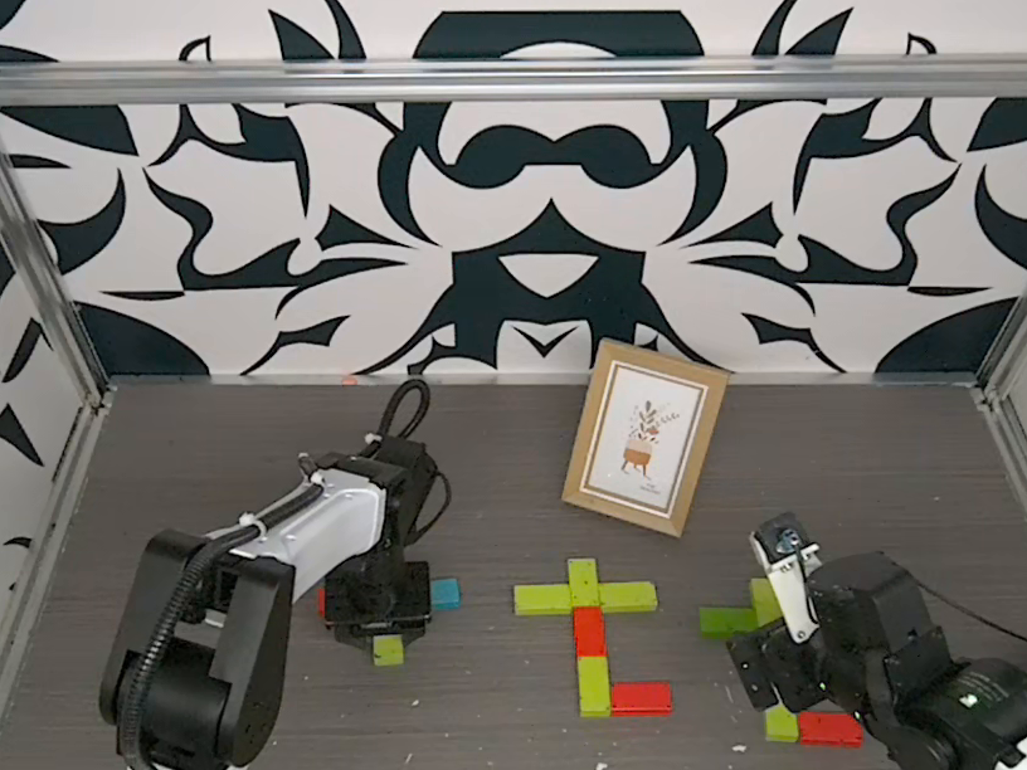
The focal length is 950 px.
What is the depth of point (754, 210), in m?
1.09
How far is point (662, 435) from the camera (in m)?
1.05
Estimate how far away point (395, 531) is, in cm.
79.7
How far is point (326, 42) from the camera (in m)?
0.93
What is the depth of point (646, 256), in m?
1.14
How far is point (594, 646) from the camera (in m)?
0.98
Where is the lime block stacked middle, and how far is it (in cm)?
(585, 585), 102.5 cm
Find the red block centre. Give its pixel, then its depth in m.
(589, 627), 0.997 m
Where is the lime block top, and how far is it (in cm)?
(529, 600), 101.1 cm
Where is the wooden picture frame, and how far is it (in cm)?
(646, 428), 105.5 cm
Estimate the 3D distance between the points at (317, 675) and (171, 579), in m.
0.42
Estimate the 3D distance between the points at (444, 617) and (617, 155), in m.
0.53
